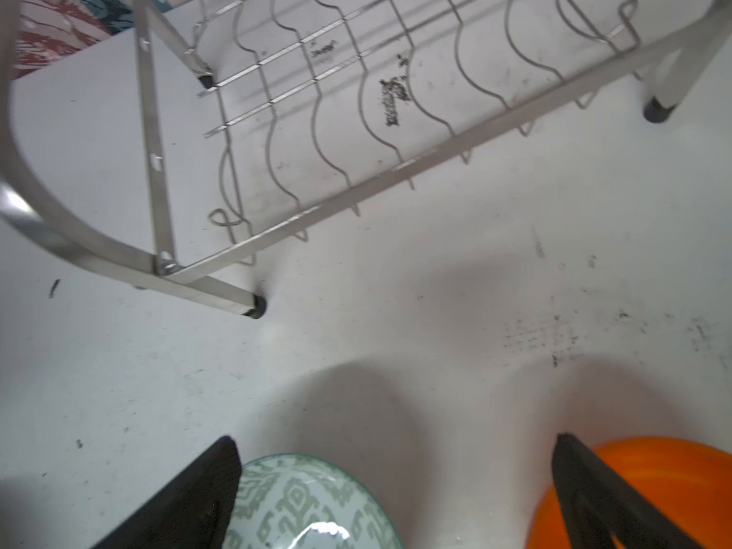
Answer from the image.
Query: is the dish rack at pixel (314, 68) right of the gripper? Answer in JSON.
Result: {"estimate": false}
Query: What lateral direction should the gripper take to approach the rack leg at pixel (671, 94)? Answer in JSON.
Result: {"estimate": "right"}
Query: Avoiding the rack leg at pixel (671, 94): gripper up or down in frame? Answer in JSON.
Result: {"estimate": "down"}
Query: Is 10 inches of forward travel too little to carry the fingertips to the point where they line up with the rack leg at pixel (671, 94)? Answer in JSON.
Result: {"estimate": false}
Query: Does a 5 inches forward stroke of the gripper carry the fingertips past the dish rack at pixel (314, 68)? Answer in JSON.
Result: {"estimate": false}
